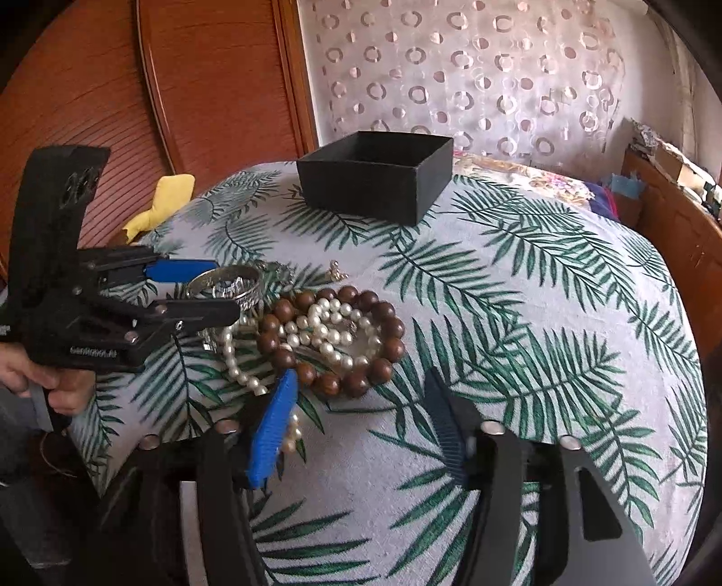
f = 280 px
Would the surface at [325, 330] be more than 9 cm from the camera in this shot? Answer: yes
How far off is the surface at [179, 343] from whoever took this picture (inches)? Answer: Estimated at 6.9 in.
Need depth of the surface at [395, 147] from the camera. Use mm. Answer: 302 mm, roughly.
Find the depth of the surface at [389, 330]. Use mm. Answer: The depth is 153 mm.
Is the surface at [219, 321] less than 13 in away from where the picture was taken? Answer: yes
